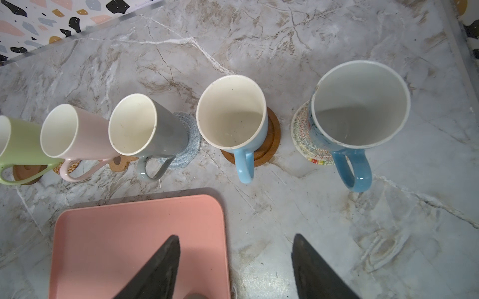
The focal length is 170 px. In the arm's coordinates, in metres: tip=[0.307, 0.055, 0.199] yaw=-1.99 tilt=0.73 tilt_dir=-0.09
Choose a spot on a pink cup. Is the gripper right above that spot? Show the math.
Pink cup: at (82, 140)
Spot straight below the gripper: (266, 207)
Error right in the image ≈ -0.268 m
Error up in the image ≈ 0.097 m
Image right, in the arm's axes = (cos(yaw), sin(yaw)) = (cos(-1.99), sin(-1.99)) = (-0.407, -0.913)
Image up, in the arm's axes = (-sin(yaw), cos(yaw)) = (0.913, -0.407)
Move = error right × image right + error up × image up = -0.268 × (-0.407, -0.913) + 0.097 × (0.913, -0.407) = (0.198, 0.205) m
New position = tip + move = (0.307, 0.055) + (0.198, 0.205) = (0.505, 0.260) m
Distance to move = √(0.198² + 0.205²) = 0.285 m
Lined up (within 0.02 m)? 0.285 ≥ 0.02, so no
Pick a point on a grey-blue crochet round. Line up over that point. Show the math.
Grey-blue crochet round: at (183, 158)
Spot straight below the gripper: (266, 207)
Error right in the image ≈ -0.149 m
Error up in the image ≈ 0.080 m
Image right, in the arm's axes = (cos(yaw), sin(yaw)) = (cos(-1.99), sin(-1.99)) = (-0.407, -0.913)
Image up, in the arm's axes = (-sin(yaw), cos(yaw)) = (0.913, -0.407)
Move = error right × image right + error up × image up = -0.149 × (-0.407, -0.913) + 0.080 × (0.913, -0.407) = (0.134, 0.103) m
New position = tip + move = (0.307, 0.055) + (0.134, 0.103) = (0.441, 0.158) m
Distance to move = √(0.134² + 0.103²) = 0.169 m
Lined up before the move (within 0.02 m)? 0.169 ≥ 0.02, so no
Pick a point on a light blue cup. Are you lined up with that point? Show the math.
Light blue cup: at (360, 102)
Spot straight below the gripper: (266, 207)
Error right in the image ≈ 0.125 m
Error up in the image ≈ 0.123 m
Image right, in the arm's axes = (cos(yaw), sin(yaw)) = (cos(-1.99), sin(-1.99)) = (-0.407, -0.913)
Image up, in the arm's axes = (-sin(yaw), cos(yaw)) = (0.913, -0.407)
Move = error right × image right + error up × image up = 0.125 × (-0.407, -0.913) + 0.123 × (0.913, -0.407) = (0.061, -0.164) m
New position = tip + move = (0.307, 0.055) + (0.061, -0.164) = (0.368, -0.109) m
Distance to move = √(0.061² + (-0.164)²) = 0.175 m
Lined up (within 0.02 m)? 0.175 ≥ 0.02, so no
